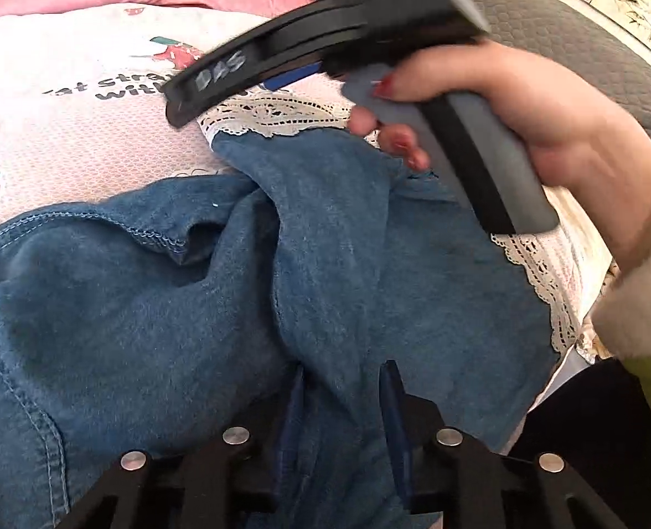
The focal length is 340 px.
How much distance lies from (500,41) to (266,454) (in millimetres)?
1491

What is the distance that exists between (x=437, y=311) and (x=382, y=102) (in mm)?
106

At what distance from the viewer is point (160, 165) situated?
17.9cm

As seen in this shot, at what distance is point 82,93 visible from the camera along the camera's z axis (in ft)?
0.656

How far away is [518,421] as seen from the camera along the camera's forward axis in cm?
14.8

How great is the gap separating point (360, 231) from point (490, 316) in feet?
0.312

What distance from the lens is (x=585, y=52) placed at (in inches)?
30.75

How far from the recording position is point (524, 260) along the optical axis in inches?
9.27

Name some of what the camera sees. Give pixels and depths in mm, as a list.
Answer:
- pants (148,325): 93 mm

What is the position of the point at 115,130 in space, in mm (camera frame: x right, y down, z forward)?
(-141, -92, 185)

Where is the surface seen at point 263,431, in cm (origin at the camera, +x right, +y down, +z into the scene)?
(-1.6, 4.2, 7.7)

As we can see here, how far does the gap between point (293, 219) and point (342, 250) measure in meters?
0.024

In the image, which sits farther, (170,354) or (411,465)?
(170,354)

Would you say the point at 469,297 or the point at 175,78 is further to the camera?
the point at 469,297

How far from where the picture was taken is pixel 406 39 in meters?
0.101

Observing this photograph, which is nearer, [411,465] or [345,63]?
[411,465]

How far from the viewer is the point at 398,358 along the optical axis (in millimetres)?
137

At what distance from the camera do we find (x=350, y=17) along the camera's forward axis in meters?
0.096
